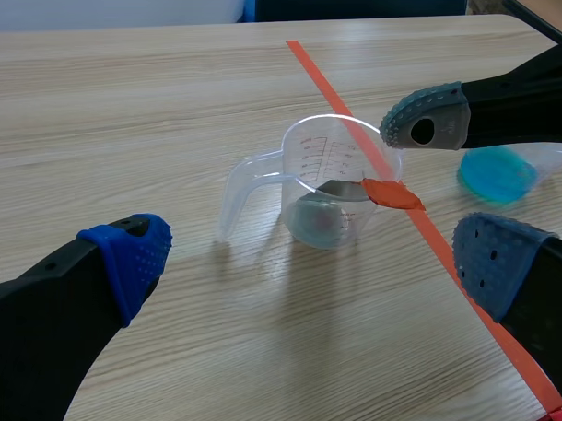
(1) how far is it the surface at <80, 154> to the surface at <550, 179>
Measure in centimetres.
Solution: 52.2 centimetres
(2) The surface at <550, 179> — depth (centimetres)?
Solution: 42.6 centimetres
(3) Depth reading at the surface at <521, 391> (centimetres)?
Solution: 26.5 centimetres
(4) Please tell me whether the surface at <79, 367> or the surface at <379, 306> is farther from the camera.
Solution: the surface at <379, 306>
